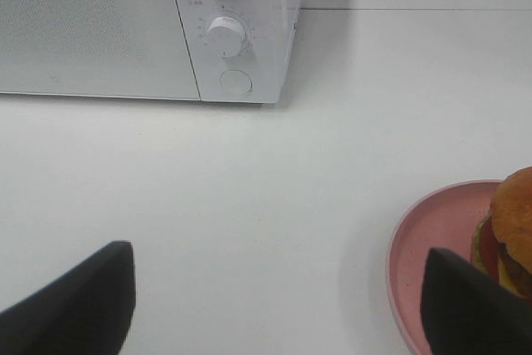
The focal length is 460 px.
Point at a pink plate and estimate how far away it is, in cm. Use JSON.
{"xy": [443, 220], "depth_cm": 39.6}
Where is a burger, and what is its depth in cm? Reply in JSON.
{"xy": [520, 214], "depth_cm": 26.0}
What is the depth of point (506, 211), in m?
0.27
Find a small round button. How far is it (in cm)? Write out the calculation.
Position in the image: (234, 81)
Opposite edges: (220, 82), (251, 82)
Size in pixels = 251 - 220 = 31 px
True size: about 3.4 cm
Distance = focal length * true size / size in pixels = 460 * 3.4 / 31 = 50.5 cm
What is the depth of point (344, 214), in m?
0.43
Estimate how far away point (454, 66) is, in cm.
55.7
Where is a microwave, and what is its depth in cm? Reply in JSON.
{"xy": [124, 26], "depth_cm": 47.3}
